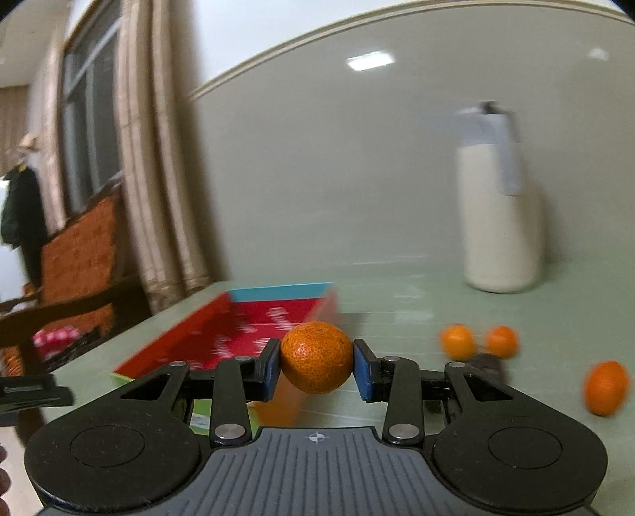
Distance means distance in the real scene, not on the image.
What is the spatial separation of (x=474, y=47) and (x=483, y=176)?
1.036ft

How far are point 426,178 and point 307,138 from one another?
0.881ft

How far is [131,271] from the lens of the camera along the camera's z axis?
80.8 centimetres

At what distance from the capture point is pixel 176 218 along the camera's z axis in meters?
0.72

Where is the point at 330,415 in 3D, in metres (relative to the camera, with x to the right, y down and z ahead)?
(0.013, 0.121, 0.232)

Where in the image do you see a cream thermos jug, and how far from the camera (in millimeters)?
(502, 206), 332 millimeters

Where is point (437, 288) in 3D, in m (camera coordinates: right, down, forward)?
(0.200, 0.025, 0.454)

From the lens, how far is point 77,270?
3.313 ft

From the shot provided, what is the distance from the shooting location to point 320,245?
661mm

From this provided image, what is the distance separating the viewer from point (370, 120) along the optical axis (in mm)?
528

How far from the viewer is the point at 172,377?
3.11 inches

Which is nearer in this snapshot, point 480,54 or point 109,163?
point 480,54

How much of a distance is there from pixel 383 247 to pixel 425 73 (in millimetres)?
371

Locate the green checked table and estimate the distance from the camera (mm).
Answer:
[397,314], 398 mm

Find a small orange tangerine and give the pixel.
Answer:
(316, 356)

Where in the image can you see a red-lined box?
[238, 330]

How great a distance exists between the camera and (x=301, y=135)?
604 mm

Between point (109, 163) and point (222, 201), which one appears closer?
point (222, 201)

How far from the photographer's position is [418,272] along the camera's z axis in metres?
0.56

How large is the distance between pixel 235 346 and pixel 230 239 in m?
0.46

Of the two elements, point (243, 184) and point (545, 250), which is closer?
point (545, 250)
